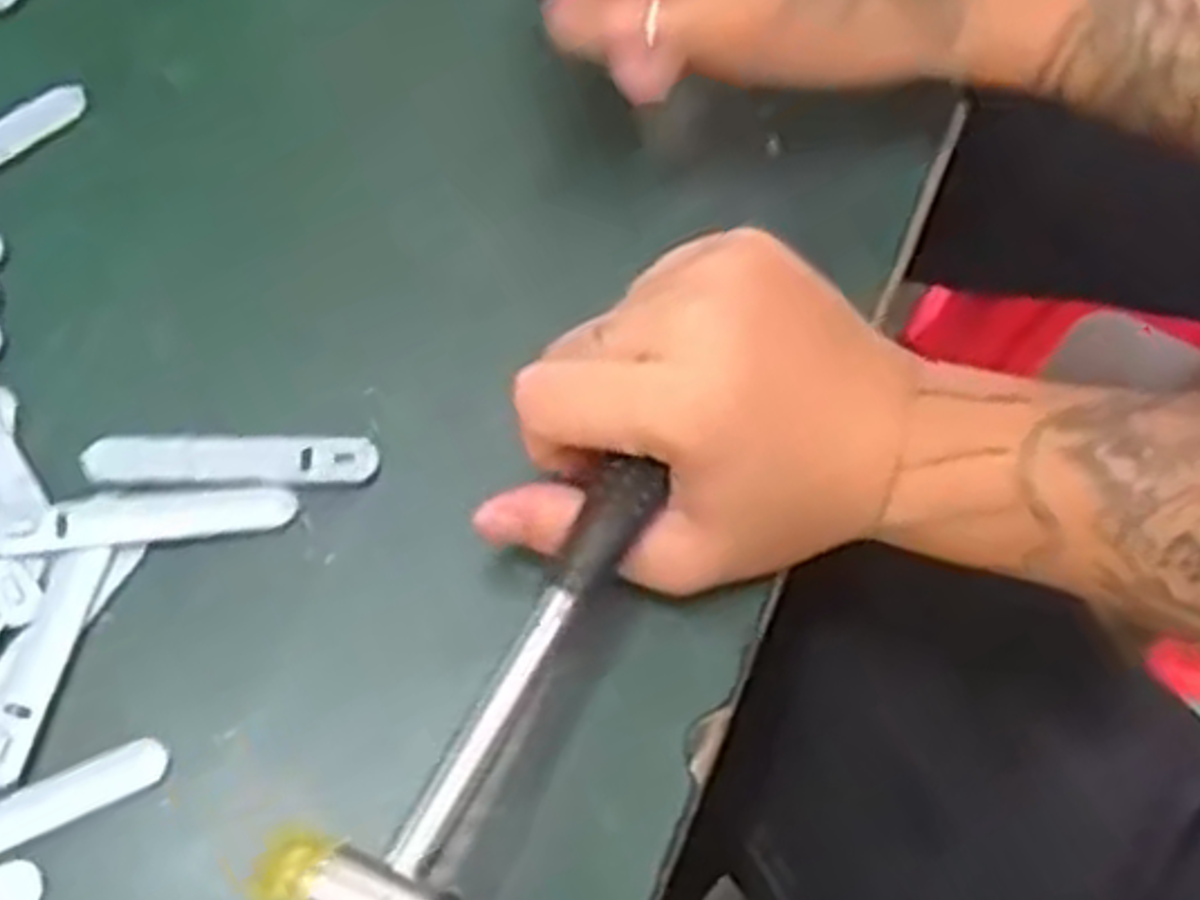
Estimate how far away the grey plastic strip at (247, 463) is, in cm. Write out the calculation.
Opposite edges: (80, 463), (379, 463)
True span ≈ 9.7 cm
Span in the image = 379 - 80 = 299 px
Focal length ≈ 1430 px
Depth = focal length * true span / span in the image = 1430 * 9.7 / 299 = 46.4 cm
